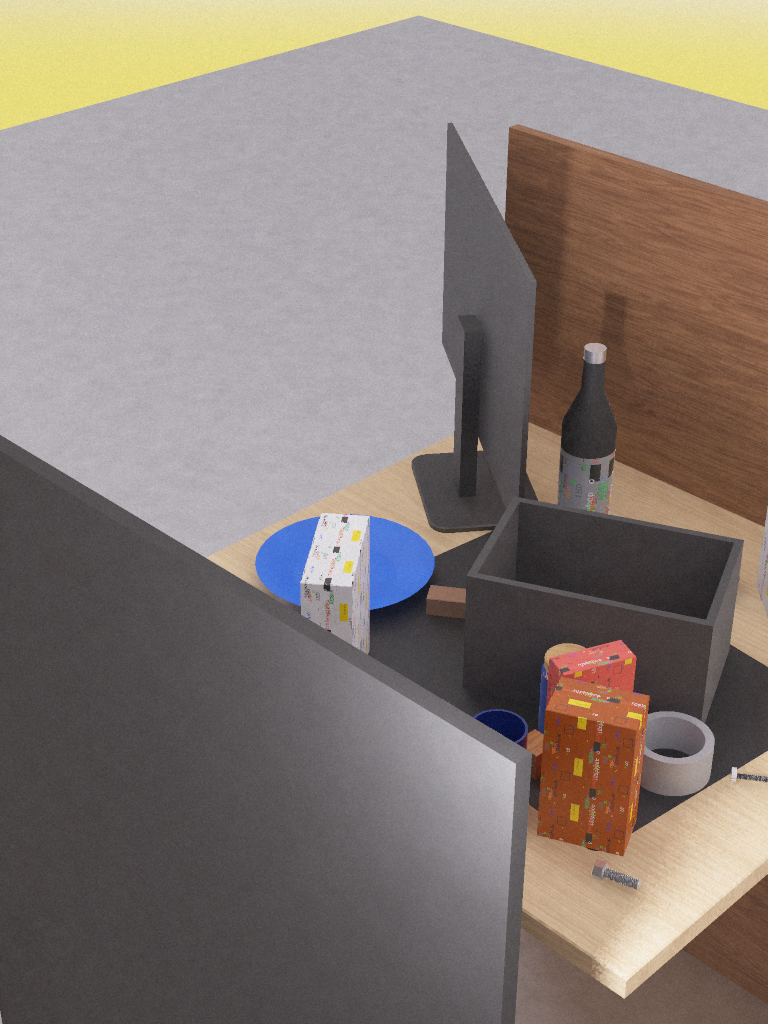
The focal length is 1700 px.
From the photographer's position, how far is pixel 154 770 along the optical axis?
1843 millimetres

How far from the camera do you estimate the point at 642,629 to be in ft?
6.583

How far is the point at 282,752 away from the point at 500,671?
0.533 m

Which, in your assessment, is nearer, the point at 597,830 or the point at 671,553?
the point at 597,830

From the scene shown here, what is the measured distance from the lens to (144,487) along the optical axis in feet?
14.129

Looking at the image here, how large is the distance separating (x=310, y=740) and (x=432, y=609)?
70.1cm

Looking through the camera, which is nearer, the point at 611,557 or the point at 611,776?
the point at 611,776

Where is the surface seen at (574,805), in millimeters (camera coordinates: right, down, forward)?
(210, 323, 1874)

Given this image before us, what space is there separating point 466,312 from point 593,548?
0.484 m

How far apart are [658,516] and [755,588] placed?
0.217 m

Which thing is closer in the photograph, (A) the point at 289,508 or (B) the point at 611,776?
(B) the point at 611,776

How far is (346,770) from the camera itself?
5.148 feet

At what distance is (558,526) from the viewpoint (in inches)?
86.77

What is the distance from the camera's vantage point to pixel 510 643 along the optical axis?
208.5 centimetres

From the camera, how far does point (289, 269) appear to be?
5487 mm

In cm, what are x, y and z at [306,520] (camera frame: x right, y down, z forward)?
(-11.1, 1.2, 244.3)

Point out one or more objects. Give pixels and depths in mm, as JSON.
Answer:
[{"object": "bottle", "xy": [588, 440], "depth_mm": 2329}, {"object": "monitor", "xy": [483, 359], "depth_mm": 2401}]

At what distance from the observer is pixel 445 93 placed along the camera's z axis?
705.0 cm
